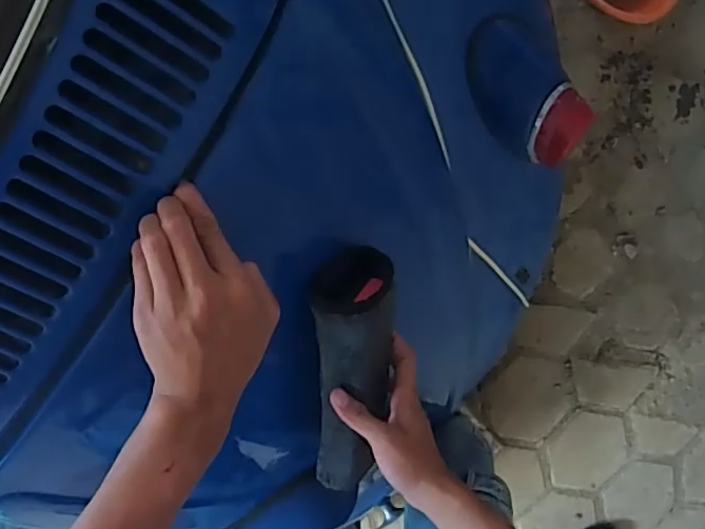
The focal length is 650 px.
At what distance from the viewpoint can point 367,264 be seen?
0.540m

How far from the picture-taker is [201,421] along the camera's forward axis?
38.5cm

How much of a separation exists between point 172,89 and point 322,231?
18.4cm

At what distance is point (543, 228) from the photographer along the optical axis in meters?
0.981

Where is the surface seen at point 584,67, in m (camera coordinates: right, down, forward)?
(0.490, -0.376, 1.212)

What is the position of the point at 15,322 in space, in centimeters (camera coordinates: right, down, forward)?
(-20.8, 3.8, 36.5)

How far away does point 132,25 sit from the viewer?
13.41 inches

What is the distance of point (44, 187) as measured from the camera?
0.338 metres

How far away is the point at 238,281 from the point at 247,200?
0.280 ft

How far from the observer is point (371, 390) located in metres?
0.542

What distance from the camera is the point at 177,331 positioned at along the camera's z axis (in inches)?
14.50

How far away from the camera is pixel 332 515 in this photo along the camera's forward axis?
698 mm

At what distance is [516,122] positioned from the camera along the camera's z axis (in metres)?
0.700

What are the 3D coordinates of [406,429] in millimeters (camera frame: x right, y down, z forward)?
(49, 136, 531)
